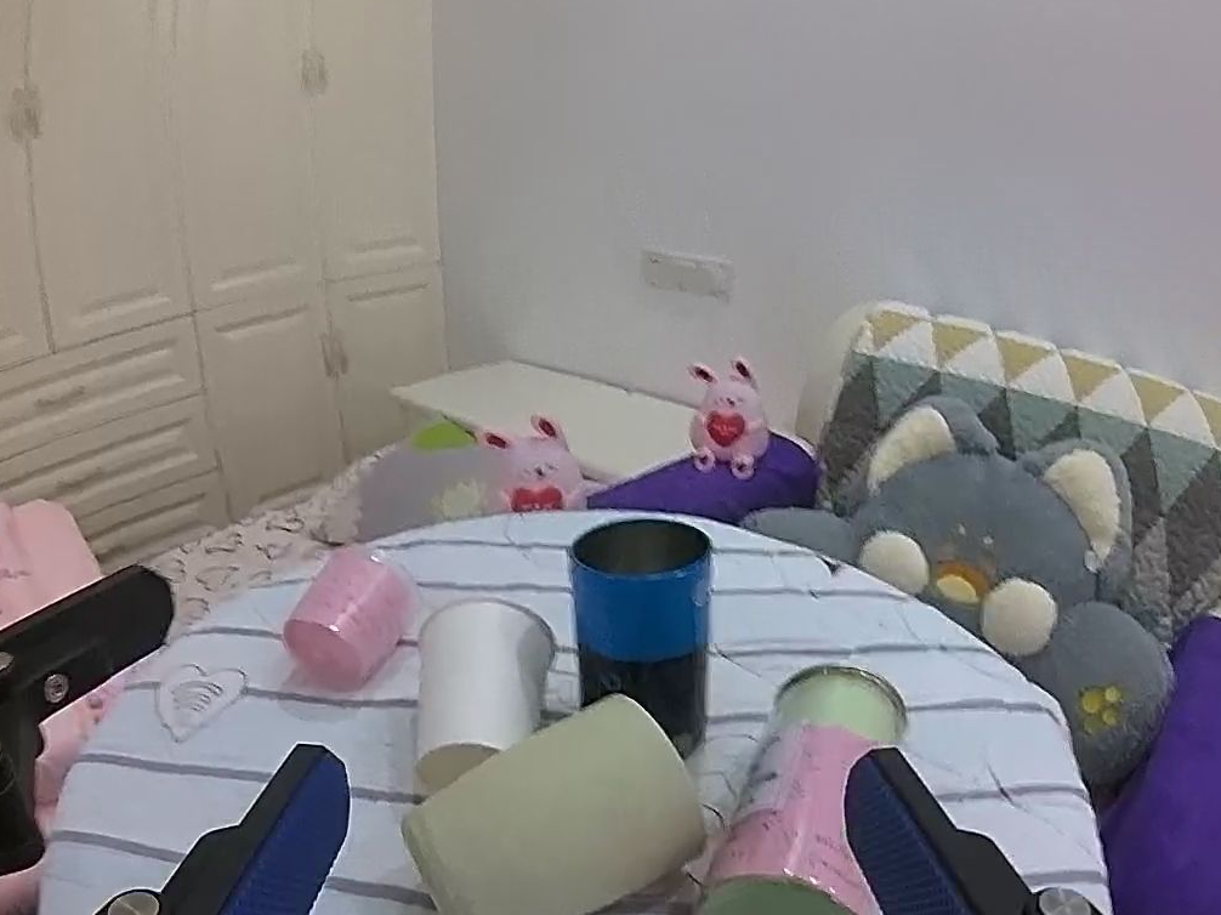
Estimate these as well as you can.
**Picture this frame reflected across its vertical center line. On which side of the blue-and-black tin cup at pixel (x=664, y=637), left or right, does the pink cup at pixel (x=353, y=614) land?**
Right

**Is it untrue that the blue-and-black tin cup at pixel (x=664, y=637) is not left of the pink cup at pixel (x=353, y=614)?**
No

